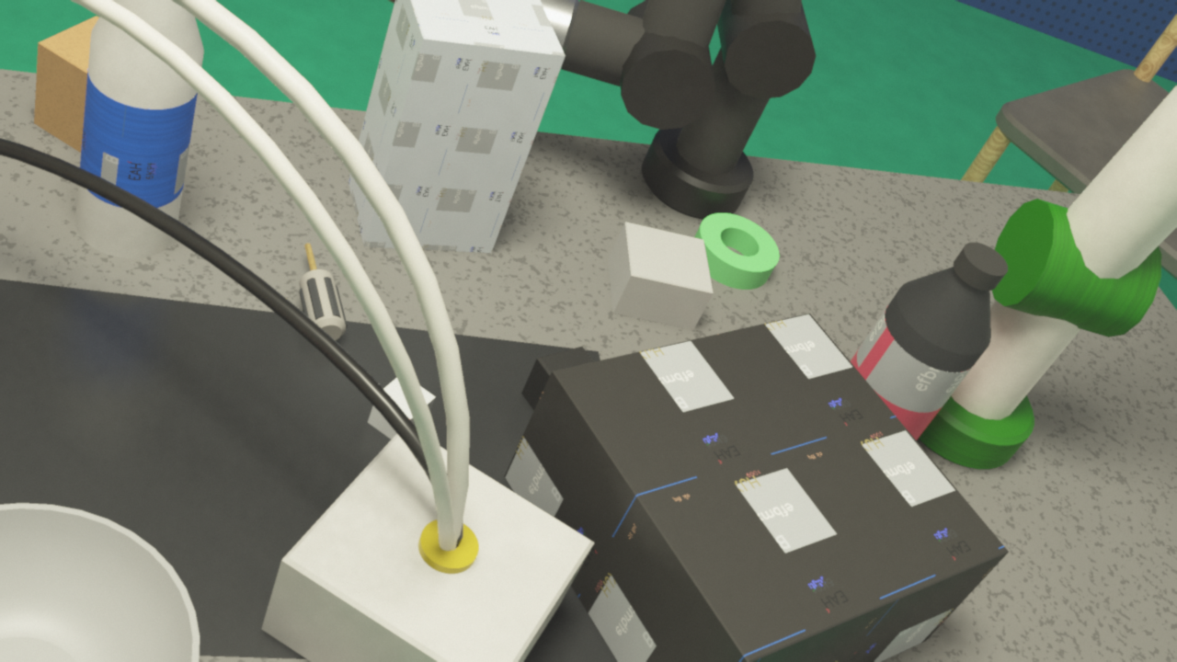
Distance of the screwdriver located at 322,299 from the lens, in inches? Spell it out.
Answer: Thirty-one inches.
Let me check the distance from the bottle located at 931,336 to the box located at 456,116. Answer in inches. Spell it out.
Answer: Thirteen inches.
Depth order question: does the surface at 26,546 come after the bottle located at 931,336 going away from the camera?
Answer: No.
